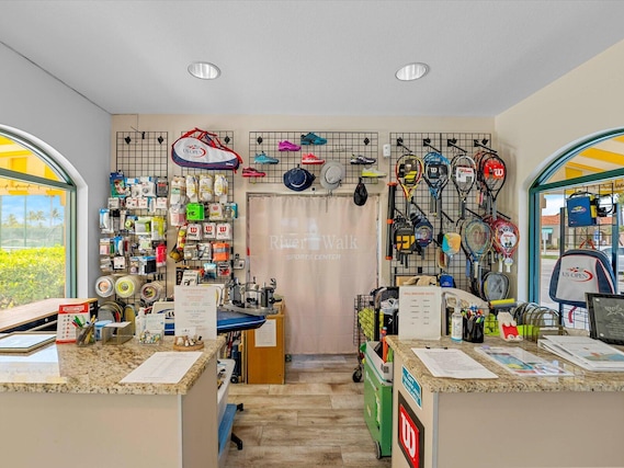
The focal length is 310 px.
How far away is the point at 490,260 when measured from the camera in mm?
3564

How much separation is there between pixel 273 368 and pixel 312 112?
278 cm

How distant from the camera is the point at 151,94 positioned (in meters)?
2.93

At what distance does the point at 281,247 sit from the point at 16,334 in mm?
2351

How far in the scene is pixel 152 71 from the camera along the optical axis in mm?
2500

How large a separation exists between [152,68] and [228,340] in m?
2.58

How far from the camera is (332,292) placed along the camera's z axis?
142 inches

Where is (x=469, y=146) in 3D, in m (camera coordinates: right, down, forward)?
(1.82, -1.02, 3.63)

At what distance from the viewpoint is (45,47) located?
217 cm

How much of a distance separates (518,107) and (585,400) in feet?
9.72

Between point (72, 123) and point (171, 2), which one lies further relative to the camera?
point (72, 123)

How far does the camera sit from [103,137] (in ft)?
10.8

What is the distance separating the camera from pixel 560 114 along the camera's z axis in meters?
2.78

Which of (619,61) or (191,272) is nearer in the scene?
(619,61)

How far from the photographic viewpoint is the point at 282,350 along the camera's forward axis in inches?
123

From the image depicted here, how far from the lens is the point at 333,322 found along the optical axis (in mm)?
3598

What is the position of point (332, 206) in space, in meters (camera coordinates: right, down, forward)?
(0.24, -0.32, 3.61)

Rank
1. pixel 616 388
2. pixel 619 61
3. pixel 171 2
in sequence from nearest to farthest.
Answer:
1. pixel 616 388
2. pixel 171 2
3. pixel 619 61

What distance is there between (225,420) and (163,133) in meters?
3.00

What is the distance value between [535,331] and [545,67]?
2.15 meters

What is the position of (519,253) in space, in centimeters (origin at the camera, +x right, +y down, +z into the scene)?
(223, 21, 341)

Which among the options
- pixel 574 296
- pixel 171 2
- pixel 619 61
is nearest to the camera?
pixel 171 2

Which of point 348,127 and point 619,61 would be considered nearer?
point 619,61
